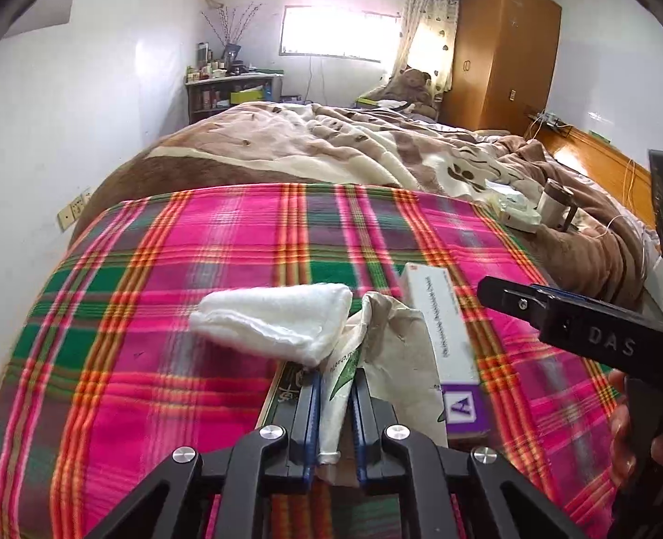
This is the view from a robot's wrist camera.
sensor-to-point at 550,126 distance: 49 inches
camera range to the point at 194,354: 6 inches
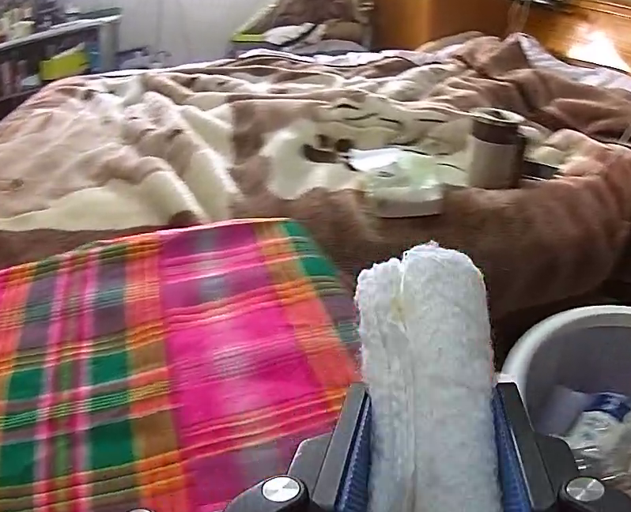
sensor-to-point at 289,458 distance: 10 inches
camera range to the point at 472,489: 3 inches
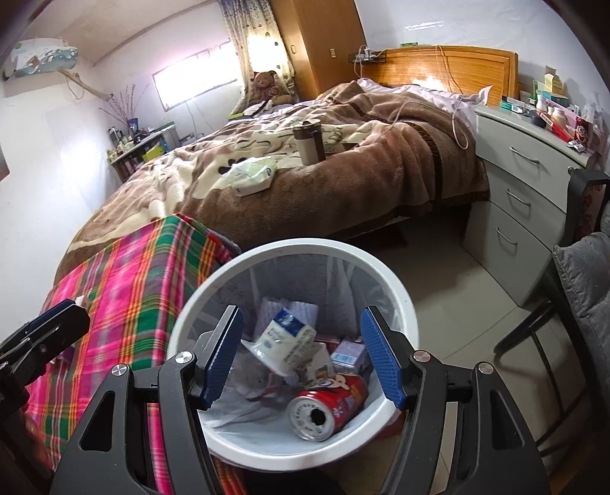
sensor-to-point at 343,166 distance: 22 inches
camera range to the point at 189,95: 75 inches
